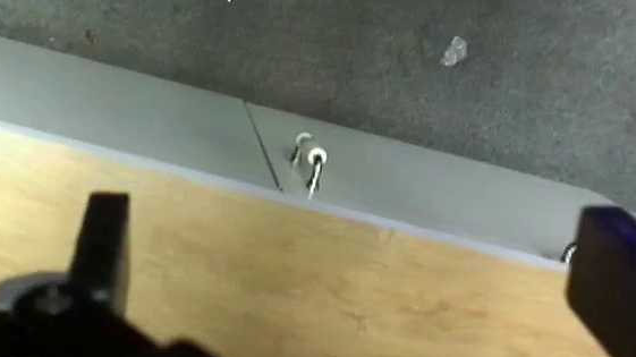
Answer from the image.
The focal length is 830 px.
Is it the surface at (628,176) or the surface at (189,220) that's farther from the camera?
the surface at (628,176)

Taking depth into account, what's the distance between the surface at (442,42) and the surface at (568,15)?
around 0.23 meters

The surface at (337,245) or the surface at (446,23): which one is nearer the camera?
the surface at (337,245)

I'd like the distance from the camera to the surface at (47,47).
around 1.50 meters

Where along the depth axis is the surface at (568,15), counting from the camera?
around 1.63 meters

